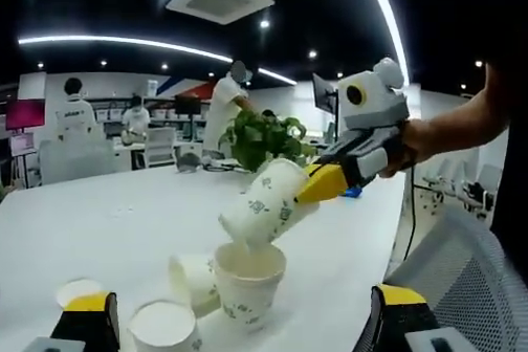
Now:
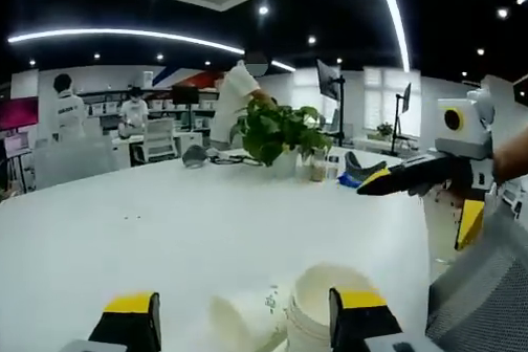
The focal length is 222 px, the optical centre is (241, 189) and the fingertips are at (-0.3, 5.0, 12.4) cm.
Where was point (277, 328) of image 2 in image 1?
[214, 286]
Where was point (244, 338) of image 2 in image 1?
[185, 289]
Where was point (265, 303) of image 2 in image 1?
[206, 264]
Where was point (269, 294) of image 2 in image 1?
[211, 259]
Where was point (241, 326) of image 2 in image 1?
[183, 276]
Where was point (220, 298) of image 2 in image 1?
[174, 258]
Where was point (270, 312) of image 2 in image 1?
[209, 271]
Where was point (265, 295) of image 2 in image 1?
[207, 258]
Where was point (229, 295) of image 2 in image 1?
[179, 256]
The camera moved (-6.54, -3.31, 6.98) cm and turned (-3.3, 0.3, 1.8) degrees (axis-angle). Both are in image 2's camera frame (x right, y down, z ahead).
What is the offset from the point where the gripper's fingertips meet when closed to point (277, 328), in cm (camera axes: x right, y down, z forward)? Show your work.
Match in image 1: (214, 286)
Lens distortion: too large to triangulate
Depth ≈ 18.5 cm
Right of the camera ≈ 3.5 cm
Down from the camera ≈ 13.7 cm
Offset = (right, down, depth) − fingertips = (3.5, 13.7, 18.5) − (-0.3, 5.0, 12.4) = (3.8, 8.7, 6.1) cm
Between the fingers? no
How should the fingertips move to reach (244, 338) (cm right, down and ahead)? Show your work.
Match in image 1: (185, 289)
Lens distortion: too large to triangulate
Depth ≈ 17.1 cm
Right of the camera ≈ 0.3 cm
Down from the camera ≈ 13.8 cm
Offset = (right, down, depth) − fingertips = (0.3, 13.8, 17.1) − (-0.3, 5.0, 12.4) = (0.6, 8.8, 4.7) cm
Between the fingers? no
